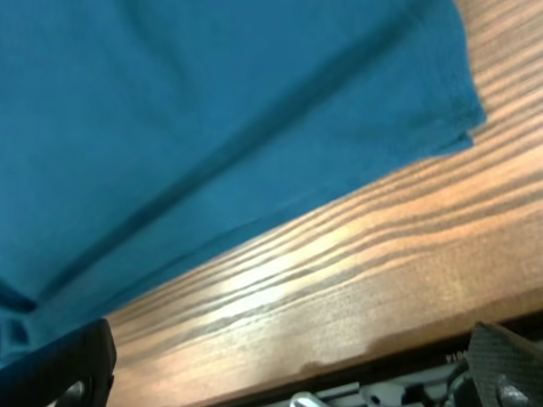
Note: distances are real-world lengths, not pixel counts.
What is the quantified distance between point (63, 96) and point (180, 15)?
10.8 centimetres

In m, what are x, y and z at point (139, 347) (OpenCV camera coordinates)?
(-0.131, 0.145, 0.381)

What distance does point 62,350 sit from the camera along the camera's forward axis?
0.077 metres

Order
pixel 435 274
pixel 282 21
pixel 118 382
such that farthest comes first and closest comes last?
pixel 118 382 > pixel 435 274 > pixel 282 21

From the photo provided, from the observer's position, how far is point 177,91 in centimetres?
24.3

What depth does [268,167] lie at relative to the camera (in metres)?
0.252

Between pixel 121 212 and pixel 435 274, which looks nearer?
pixel 435 274

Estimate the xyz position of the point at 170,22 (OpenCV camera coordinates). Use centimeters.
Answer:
(-6.0, -10.8, 22.4)

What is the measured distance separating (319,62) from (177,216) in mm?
156

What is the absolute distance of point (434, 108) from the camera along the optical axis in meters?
0.207

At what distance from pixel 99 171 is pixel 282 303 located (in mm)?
177

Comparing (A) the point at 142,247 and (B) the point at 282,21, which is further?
(A) the point at 142,247

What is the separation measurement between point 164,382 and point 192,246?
0.631 feet

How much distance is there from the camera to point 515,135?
20.3 centimetres

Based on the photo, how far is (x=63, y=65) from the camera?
0.837 feet

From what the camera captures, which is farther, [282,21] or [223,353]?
[223,353]

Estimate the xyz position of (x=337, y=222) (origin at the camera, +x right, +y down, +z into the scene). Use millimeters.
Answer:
(47, 14, 259)

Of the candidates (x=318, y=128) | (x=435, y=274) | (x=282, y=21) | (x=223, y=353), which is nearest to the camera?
(x=282, y=21)

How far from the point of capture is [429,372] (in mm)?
266

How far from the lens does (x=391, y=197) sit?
241 millimetres

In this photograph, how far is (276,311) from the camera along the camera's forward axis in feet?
1.030

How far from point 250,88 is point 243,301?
0.178 m

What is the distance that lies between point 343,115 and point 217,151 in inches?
3.52
